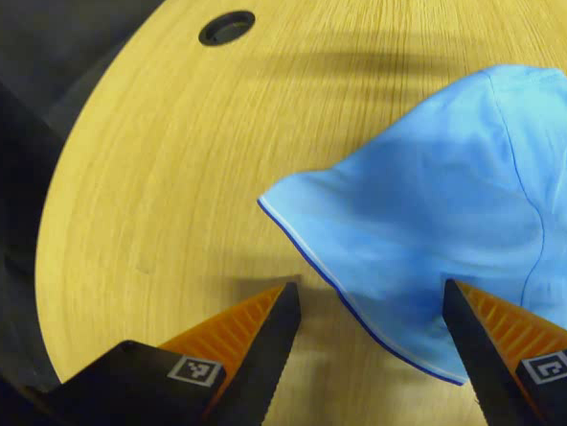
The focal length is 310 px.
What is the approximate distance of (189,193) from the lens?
192mm

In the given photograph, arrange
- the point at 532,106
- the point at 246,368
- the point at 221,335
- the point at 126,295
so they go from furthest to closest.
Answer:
the point at 126,295 > the point at 532,106 > the point at 221,335 > the point at 246,368

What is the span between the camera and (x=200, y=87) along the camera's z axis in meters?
0.215

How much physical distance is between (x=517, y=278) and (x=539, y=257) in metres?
0.019

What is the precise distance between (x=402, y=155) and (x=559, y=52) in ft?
0.620

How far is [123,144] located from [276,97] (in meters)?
0.135

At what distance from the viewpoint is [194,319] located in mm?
173

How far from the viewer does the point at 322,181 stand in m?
0.164

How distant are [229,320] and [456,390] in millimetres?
124

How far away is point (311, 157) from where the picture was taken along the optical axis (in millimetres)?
176

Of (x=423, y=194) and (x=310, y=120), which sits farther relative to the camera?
(x=310, y=120)

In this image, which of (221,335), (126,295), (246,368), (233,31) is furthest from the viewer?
(233,31)

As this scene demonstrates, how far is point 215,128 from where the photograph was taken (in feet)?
0.656

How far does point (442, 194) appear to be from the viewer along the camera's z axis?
14.3 centimetres

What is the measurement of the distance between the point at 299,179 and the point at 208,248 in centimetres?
7.1

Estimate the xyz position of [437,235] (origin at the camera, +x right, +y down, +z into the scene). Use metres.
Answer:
(0.076, 0.015, 0.140)

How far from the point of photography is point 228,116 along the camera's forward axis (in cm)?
20.0

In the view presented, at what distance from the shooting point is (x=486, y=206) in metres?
0.134

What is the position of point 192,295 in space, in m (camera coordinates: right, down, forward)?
(-0.057, 0.057, 0.176)

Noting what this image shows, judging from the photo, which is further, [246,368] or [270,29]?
[270,29]

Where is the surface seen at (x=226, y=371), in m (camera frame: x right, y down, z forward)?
(-0.022, 0.057, 0.085)

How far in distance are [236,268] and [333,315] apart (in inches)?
2.39

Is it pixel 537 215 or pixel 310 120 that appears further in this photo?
pixel 310 120
